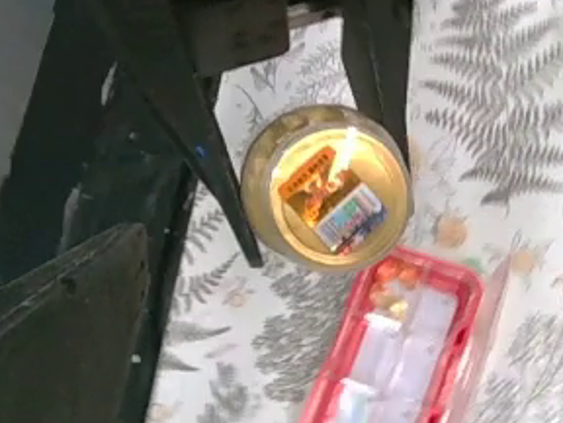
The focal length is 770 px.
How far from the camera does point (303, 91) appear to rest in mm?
480

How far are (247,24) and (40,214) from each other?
27.1 centimetres

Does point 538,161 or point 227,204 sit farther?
point 538,161

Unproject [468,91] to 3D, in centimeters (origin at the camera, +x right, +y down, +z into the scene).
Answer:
(11.3, -7.3, 45.2)

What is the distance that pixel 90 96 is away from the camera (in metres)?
0.519

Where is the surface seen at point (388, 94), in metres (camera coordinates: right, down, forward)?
(0.036, -0.039, 0.254)

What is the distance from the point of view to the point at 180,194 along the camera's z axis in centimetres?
48.3

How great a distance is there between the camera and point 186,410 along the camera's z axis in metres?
0.432

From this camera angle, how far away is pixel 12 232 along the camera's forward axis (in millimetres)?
499

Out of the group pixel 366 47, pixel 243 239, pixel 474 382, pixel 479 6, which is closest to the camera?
pixel 366 47

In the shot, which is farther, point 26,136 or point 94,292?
point 26,136

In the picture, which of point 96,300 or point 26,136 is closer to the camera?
point 96,300

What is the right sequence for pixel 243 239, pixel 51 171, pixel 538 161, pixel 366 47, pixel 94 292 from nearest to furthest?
pixel 94 292 < pixel 366 47 < pixel 243 239 < pixel 538 161 < pixel 51 171

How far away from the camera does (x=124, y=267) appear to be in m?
0.139

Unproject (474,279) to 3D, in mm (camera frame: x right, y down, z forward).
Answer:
(101, 35, 397)

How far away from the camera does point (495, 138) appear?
43.8cm

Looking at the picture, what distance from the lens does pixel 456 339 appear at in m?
0.398

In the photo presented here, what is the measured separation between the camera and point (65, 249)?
485 mm

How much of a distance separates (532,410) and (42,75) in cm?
37.8

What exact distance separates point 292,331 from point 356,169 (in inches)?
9.59

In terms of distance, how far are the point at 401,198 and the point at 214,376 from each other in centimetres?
25.8

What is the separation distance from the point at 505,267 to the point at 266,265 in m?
0.134
